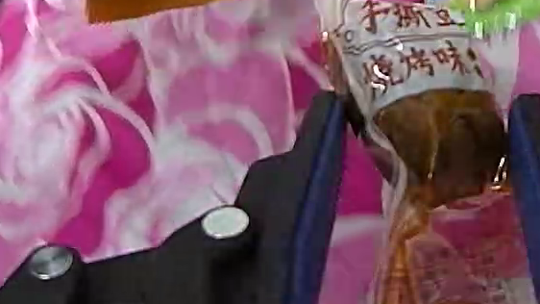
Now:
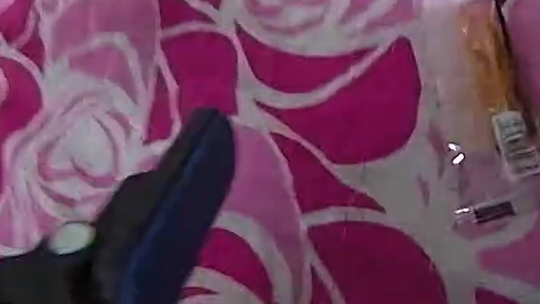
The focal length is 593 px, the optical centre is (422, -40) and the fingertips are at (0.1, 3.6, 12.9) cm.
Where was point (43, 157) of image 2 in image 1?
[154, 226]
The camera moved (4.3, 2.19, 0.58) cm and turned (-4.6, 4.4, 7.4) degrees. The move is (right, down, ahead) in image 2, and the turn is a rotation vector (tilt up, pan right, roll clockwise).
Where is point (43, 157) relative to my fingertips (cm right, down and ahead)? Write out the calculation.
Same point in image 1: (154, 226)
Lens distortion: too large to triangulate
Estimated depth ≈ 18.6 cm
Right of the camera ≈ -14.7 cm
Down from the camera ≈ 7.6 cm
Offset = (right, down, depth) − fingertips = (-14.7, 7.6, 18.6) − (0.1, 3.6, 12.9) = (-14.8, 4.0, 5.7) cm
Would the fingertips close on that exact spot? no
